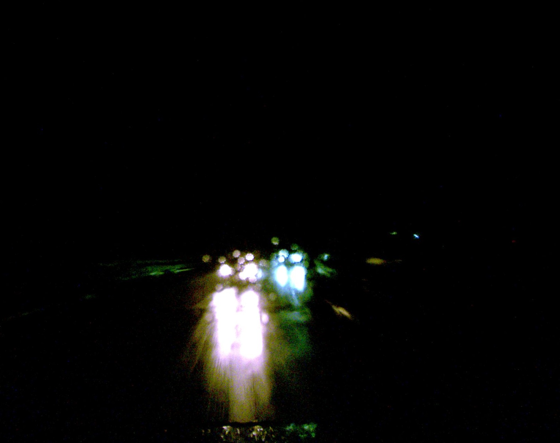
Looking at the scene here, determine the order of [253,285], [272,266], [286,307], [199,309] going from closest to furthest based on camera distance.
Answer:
[199,309], [286,307], [253,285], [272,266]

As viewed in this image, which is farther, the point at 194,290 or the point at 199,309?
the point at 194,290

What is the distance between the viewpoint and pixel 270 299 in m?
11.3

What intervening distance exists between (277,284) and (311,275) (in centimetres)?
382

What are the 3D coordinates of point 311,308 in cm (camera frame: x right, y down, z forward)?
(91, 247, 976)

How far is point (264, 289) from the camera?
14211 mm

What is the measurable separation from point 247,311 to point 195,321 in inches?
77.4

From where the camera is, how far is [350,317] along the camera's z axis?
26.8 ft

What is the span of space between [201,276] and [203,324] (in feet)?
46.0

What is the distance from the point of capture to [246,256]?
54.1 feet

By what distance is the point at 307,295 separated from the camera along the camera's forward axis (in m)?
12.1

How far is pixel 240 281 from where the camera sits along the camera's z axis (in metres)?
17.2

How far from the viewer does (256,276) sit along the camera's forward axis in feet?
53.9

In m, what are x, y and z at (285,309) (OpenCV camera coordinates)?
(0.18, 2.52, 9.75)

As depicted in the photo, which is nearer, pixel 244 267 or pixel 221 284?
pixel 221 284

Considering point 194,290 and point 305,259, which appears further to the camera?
point 305,259

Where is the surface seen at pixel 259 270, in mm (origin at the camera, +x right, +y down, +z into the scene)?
(-997, 2411, 16691)

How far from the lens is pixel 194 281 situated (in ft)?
58.7

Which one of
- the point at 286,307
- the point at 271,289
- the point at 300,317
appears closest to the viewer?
the point at 300,317

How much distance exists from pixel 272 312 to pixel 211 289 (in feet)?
17.2

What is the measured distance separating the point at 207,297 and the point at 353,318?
5.75m

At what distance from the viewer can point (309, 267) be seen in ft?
85.9

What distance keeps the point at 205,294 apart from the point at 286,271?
11.0 meters
